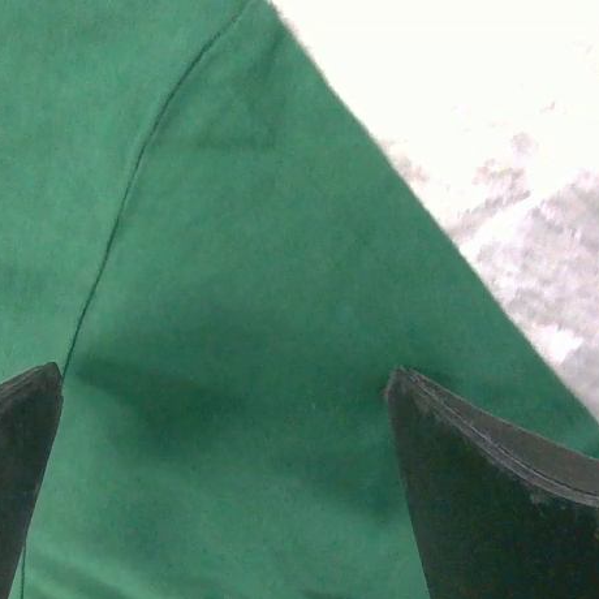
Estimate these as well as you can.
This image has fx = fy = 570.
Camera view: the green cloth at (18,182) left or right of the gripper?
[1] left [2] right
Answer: [1] left
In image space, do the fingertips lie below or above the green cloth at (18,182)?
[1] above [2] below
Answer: [2] below
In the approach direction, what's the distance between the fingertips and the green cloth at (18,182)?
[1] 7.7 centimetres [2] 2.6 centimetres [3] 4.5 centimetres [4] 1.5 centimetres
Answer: [3] 4.5 centimetres
